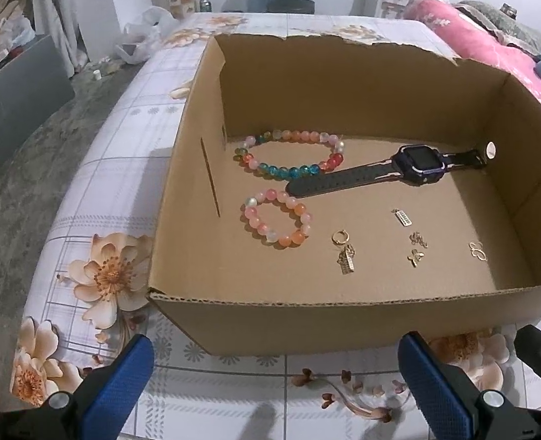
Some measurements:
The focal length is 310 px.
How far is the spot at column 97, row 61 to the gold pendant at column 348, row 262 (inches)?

~77.4 inches.

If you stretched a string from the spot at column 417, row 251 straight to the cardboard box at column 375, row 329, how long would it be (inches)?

~4.9 inches.

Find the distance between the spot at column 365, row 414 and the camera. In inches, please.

~6.3 inches.

